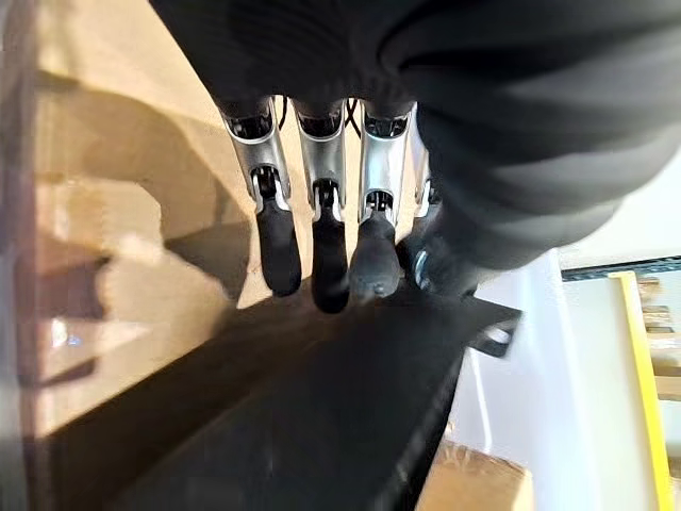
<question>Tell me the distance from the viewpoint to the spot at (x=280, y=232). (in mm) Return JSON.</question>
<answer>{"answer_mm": 131}</answer>
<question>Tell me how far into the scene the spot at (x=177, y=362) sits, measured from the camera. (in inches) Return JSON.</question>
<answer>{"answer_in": 5.8}</answer>
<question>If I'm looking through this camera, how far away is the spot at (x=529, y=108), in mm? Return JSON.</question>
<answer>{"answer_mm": 49}</answer>
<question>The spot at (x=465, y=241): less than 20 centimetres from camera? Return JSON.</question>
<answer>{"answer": true}</answer>
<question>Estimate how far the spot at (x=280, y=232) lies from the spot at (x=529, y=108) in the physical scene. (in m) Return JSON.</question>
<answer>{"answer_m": 0.098}</answer>
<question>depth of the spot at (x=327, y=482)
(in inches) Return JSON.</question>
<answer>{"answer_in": 3.6}</answer>
